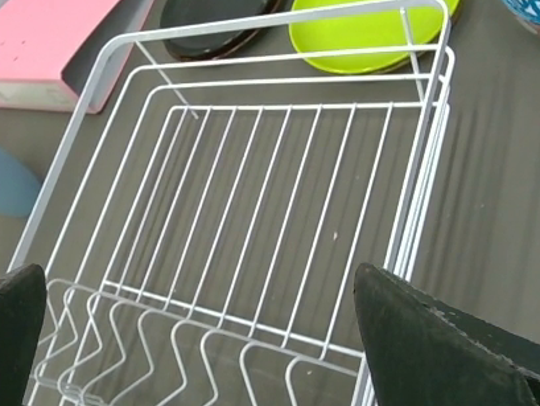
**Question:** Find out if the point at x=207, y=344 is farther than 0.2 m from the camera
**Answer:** Yep.

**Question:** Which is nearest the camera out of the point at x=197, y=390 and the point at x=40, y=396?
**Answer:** The point at x=197, y=390.

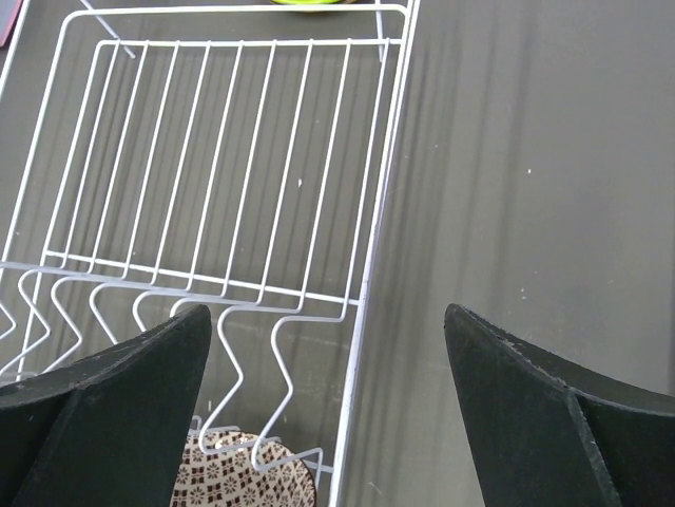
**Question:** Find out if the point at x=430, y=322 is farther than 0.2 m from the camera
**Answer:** Yep.

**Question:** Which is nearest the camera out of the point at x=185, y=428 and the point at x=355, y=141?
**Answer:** The point at x=185, y=428.

